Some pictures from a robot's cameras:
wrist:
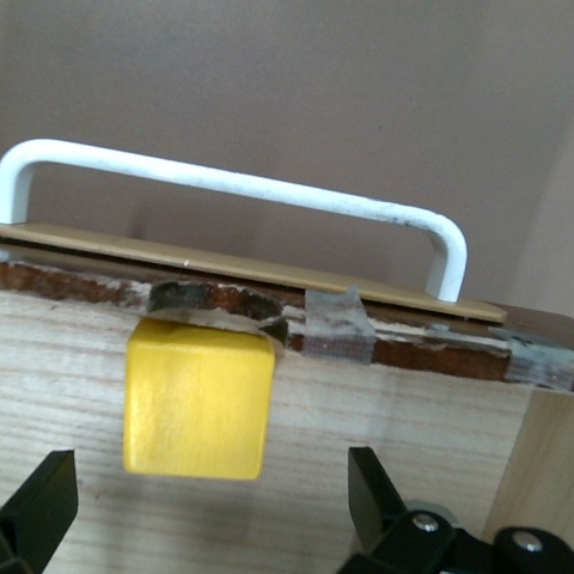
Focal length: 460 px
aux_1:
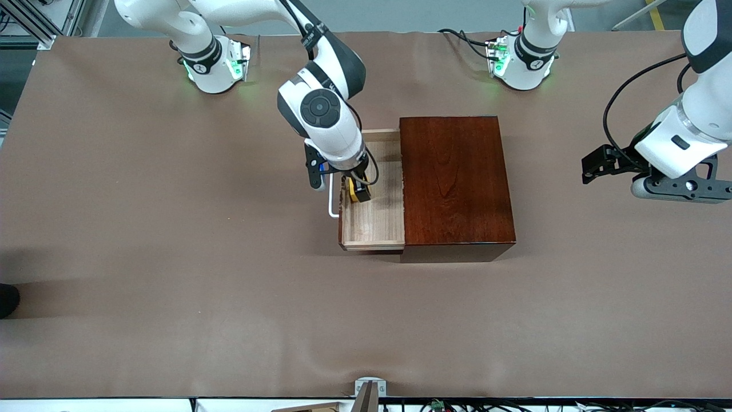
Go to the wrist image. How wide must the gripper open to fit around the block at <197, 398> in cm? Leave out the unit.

4.7

